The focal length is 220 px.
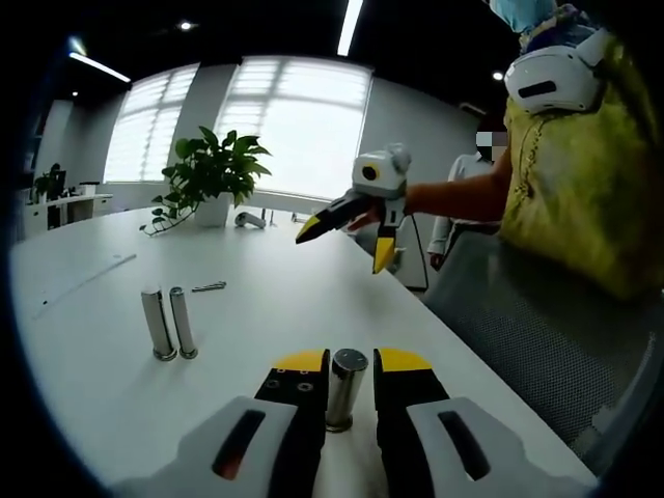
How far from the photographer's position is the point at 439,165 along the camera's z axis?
2.38 meters

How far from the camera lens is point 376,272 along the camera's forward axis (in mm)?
250

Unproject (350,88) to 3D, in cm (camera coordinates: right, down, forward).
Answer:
(2.0, -194.0, 206.4)

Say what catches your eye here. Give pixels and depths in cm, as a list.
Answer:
- gripped pin [346,389]: 10.5 cm

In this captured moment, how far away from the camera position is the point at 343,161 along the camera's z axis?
2257mm

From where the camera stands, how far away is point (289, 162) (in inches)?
85.22

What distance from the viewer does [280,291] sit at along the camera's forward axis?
32.1cm

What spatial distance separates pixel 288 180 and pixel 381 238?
2.19 metres

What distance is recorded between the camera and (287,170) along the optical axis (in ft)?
7.16

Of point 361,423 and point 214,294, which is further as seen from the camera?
point 214,294

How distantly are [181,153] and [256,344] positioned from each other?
756 mm

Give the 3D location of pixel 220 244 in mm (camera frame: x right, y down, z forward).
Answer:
(-326, -22, 490)

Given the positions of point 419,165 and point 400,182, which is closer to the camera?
point 400,182

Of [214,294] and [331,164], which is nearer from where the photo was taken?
[214,294]

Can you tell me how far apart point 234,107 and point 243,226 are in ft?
7.08

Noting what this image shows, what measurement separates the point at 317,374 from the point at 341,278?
349 mm

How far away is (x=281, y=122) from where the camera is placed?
6.697ft

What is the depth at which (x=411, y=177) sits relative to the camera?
7.786 ft
